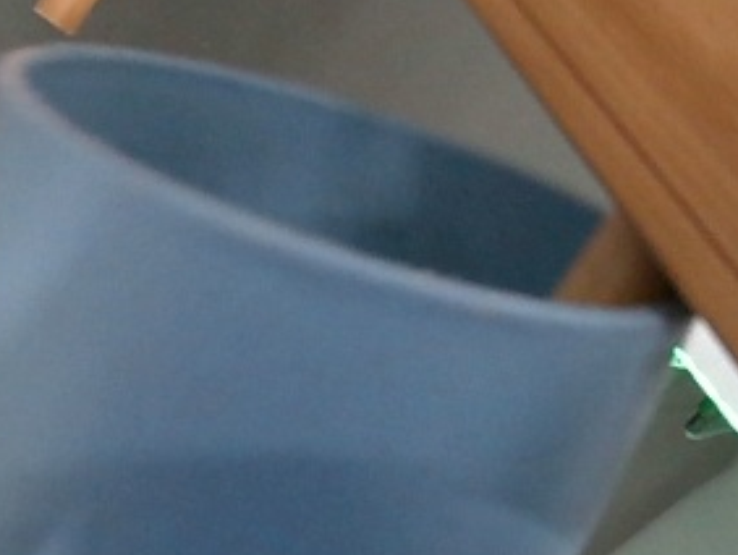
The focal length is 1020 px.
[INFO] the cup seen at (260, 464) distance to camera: 3.3 inches
